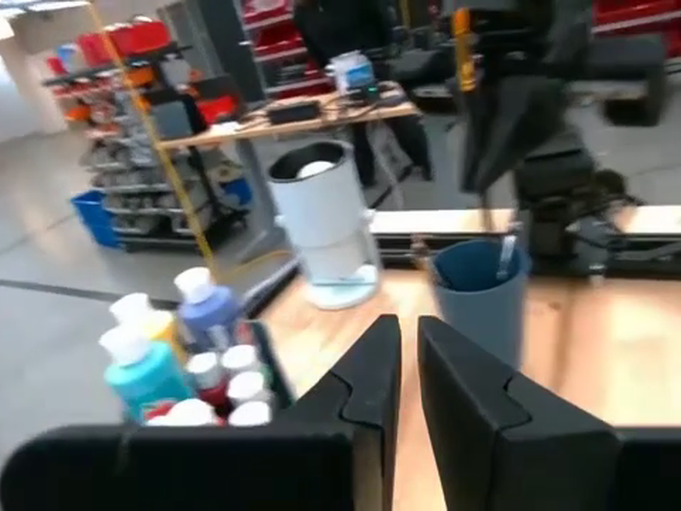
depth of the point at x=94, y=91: 284.6 cm
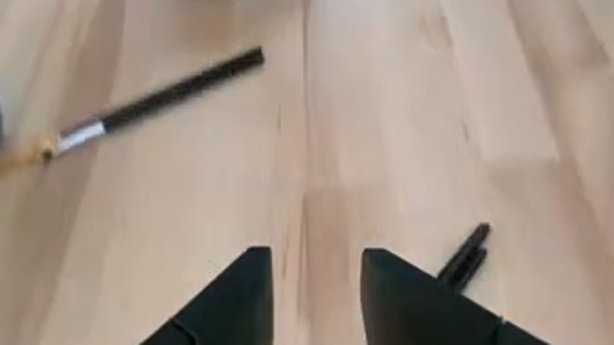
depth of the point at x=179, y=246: 27.7 cm
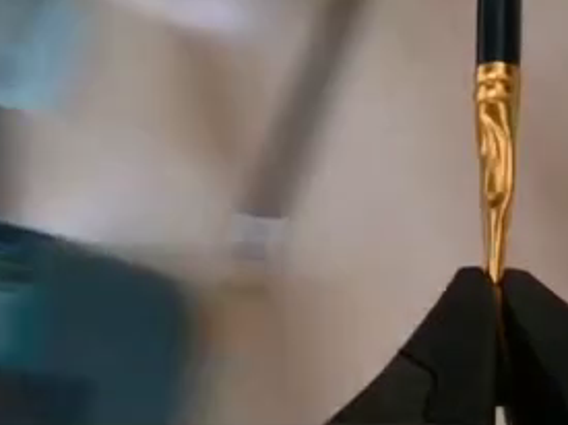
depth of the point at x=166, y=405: 29.9 cm
